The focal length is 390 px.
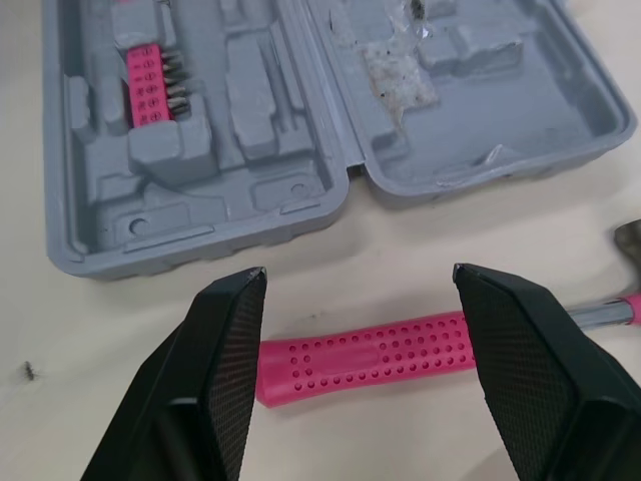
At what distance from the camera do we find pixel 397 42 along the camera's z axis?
212mm

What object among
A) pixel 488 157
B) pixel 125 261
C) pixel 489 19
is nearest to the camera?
pixel 125 261

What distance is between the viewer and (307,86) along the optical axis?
18.6cm

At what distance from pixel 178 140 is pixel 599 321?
192 mm

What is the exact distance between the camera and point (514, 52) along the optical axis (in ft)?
0.677

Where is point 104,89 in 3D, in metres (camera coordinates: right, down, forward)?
(-0.108, -0.075, 0.192)

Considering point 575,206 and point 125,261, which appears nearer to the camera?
point 125,261

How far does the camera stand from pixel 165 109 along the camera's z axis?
0.180m

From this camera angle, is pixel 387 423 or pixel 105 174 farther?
pixel 105 174

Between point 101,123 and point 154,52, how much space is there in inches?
1.70

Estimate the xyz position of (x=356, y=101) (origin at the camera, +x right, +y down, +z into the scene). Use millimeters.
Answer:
(16, -67, 187)

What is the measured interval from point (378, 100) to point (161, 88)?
4.03 inches

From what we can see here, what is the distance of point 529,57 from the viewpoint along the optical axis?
0.682ft

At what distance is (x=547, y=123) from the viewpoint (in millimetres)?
194

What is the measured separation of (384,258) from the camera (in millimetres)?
173

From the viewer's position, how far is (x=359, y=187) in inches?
7.19

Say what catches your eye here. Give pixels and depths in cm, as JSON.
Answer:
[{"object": "hammer", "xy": [365, 353], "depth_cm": 15.0}, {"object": "pink bit holder", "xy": [148, 82], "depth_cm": 18.5}]

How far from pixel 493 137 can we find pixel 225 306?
16.8 cm
